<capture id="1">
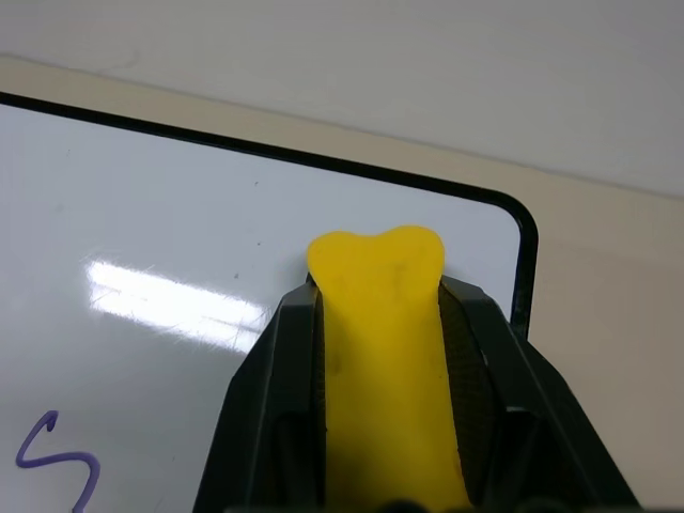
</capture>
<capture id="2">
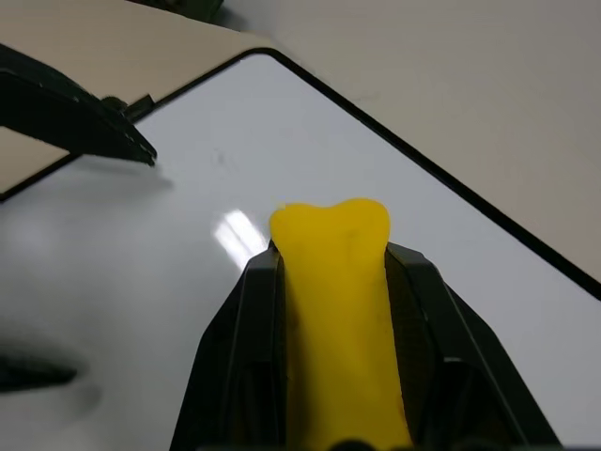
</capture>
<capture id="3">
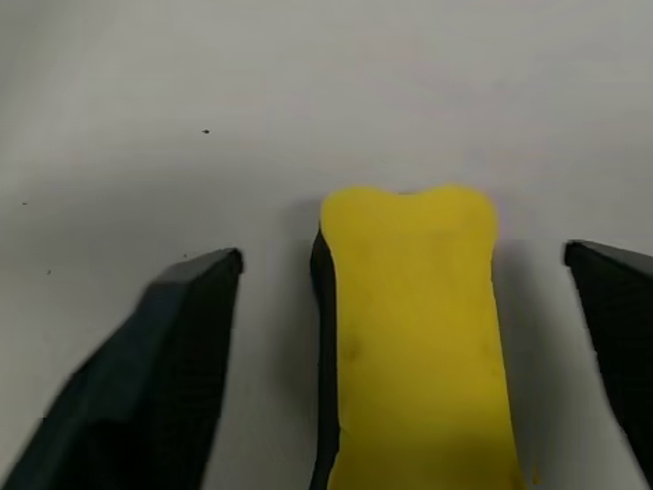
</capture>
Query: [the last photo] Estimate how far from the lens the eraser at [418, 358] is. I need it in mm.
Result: 95
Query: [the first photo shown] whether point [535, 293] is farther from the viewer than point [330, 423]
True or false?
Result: true
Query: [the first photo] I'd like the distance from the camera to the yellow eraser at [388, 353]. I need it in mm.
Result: 92
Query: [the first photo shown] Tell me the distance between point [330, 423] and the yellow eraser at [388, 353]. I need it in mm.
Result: 19
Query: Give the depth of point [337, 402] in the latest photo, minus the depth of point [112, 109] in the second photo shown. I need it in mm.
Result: -35
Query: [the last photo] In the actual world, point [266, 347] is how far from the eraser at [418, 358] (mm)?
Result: 34
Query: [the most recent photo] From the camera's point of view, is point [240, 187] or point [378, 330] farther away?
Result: point [240, 187]
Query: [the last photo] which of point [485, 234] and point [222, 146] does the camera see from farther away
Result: point [222, 146]
